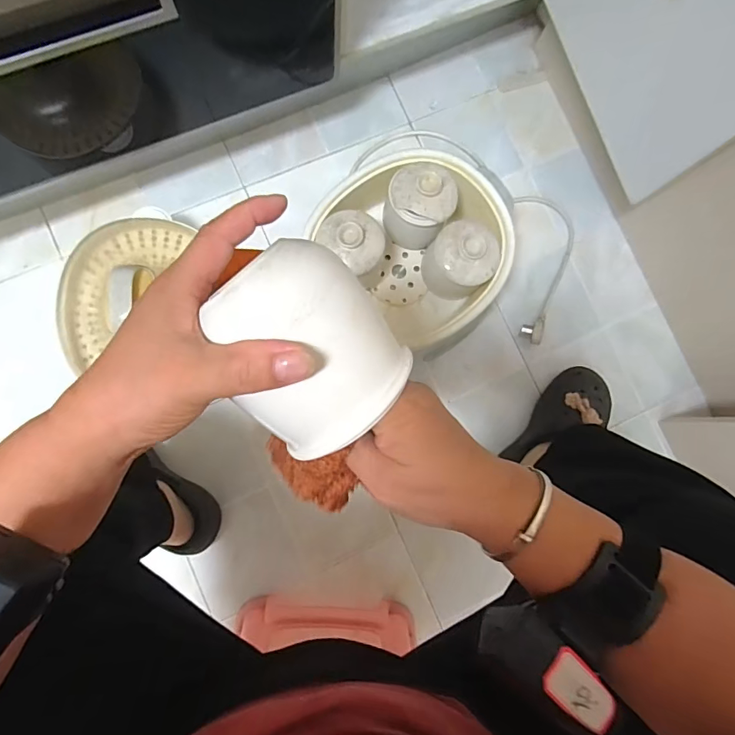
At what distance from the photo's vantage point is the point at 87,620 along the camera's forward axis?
364 millimetres

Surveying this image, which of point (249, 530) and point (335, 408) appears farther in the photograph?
point (249, 530)

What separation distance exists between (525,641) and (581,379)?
1.786 ft

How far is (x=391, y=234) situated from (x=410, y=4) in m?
0.319

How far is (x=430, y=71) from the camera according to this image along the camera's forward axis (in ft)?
2.558

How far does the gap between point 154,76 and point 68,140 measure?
184 mm

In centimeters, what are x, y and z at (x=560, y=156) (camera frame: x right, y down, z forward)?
(33.3, -36.4, 77.9)

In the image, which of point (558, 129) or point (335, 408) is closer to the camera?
point (335, 408)

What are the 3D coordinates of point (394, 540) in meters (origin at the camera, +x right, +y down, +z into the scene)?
(0.043, 0.270, 0.705)

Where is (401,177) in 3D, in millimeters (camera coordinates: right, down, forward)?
(45, -248, 589)

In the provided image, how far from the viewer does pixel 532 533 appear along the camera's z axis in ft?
0.755

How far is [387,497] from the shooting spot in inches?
9.30

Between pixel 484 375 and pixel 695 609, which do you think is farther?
pixel 484 375

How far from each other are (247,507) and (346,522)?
0.511 feet

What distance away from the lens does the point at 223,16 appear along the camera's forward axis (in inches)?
26.53

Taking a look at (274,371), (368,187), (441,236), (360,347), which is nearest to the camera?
(274,371)

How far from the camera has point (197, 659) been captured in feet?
1.375

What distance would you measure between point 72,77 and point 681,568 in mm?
868

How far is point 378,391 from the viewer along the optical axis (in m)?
0.213

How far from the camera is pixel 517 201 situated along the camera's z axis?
76.8 cm

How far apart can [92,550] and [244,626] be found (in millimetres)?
342

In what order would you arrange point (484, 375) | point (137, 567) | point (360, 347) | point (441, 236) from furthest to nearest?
point (484, 375) → point (441, 236) → point (137, 567) → point (360, 347)

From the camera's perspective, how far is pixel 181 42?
2.349 ft
